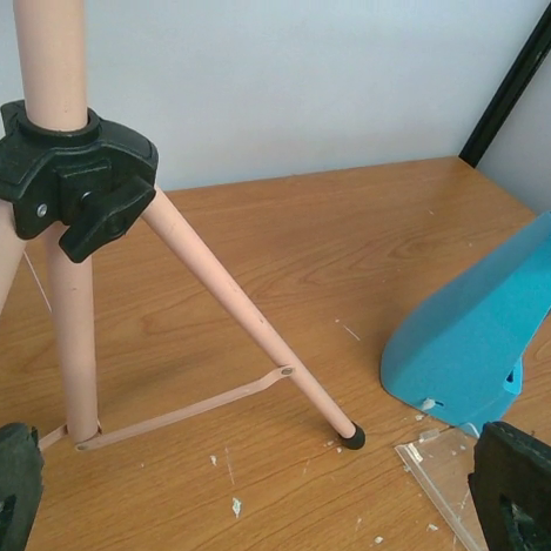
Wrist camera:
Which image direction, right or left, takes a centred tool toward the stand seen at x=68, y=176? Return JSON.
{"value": "left"}
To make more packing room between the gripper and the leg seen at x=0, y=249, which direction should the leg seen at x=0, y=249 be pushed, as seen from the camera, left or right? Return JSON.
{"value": "left"}
